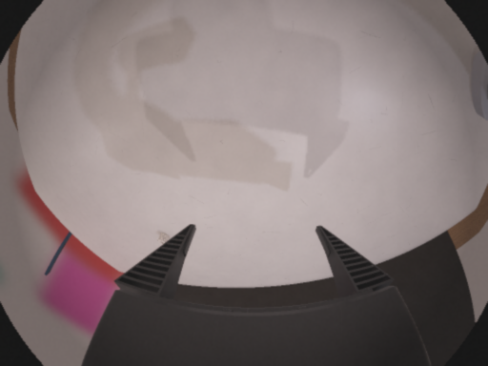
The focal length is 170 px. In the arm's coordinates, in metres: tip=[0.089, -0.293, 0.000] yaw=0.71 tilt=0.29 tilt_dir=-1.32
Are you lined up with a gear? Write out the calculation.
Gear: at (163, 237)
Spot straight below the gripper: (262, 187)
Error right in the picture: about -0.170 m
Error up in the picture: about -0.140 m
Picture right, in the arm's axes = (cos(yaw), sin(yaw)) = (cos(0.71), sin(0.71)) = (0.758, 0.652)
Picture up, in the arm's axes = (-sin(yaw), cos(yaw)) = (-0.652, 0.758)
Move = error right * picture right + error up * picture up = -0.170 * (0.758, 0.652) + (-0.140) * (-0.652, 0.758) = (-0.038, -0.217) m
Goal = tip + move = (0.089, -0.293) + (-0.038, -0.217) = (0.051, -0.510) m
Distance to move = sqrt((-0.038)^2 + (-0.217)^2) = 0.220 m
Lined up (within 0.02 m)? 0.220 >= 0.02, so no
